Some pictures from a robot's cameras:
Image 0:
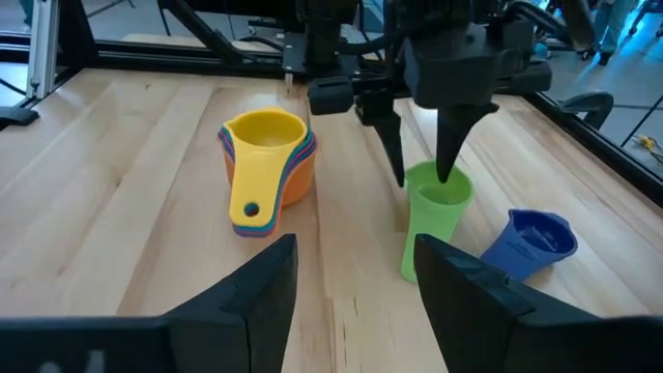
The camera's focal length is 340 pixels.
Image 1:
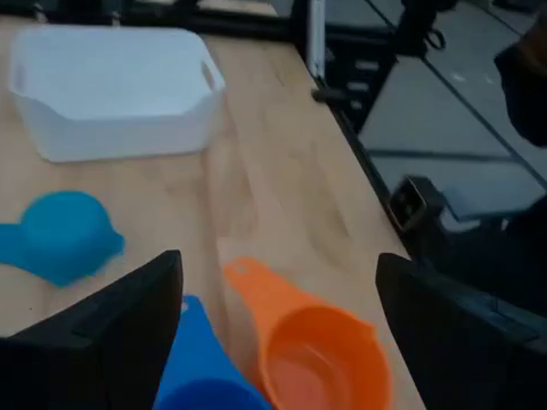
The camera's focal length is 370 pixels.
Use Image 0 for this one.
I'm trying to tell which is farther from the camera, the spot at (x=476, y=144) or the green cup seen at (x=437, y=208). Of the spot at (x=476, y=144) and the green cup seen at (x=437, y=208), the more remote from the camera is the spot at (x=476, y=144).
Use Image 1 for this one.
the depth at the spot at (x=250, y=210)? The camera is separated from the spot at (x=250, y=210) by 36.9 cm.
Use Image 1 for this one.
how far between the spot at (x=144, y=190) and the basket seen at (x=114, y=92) The estimated distance from the basket seen at (x=114, y=92) to the spot at (x=144, y=190) is 15.1 cm.
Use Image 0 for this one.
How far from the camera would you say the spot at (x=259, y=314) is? The camera sees the spot at (x=259, y=314) at a depth of 6.3 cm.
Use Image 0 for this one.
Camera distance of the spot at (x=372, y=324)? Measured from the camera, the spot at (x=372, y=324) is 23.2 cm away.
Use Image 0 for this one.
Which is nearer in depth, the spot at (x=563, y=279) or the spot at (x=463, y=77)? The spot at (x=563, y=279) and the spot at (x=463, y=77) differ in depth, and the closer of them is the spot at (x=463, y=77).
